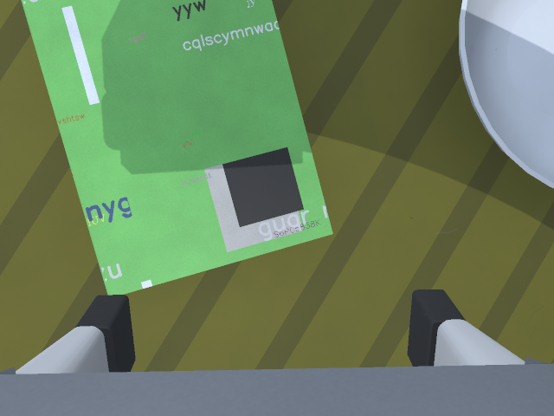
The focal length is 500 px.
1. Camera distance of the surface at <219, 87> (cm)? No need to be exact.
Depth: 27 cm.
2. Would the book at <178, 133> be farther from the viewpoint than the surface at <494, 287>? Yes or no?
No
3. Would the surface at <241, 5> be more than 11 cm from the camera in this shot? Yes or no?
Yes
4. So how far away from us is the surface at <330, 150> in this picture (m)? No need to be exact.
Close to 0.32 m.
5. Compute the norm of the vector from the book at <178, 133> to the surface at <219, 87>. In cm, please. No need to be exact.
3 cm
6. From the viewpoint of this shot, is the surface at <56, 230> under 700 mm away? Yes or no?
Yes
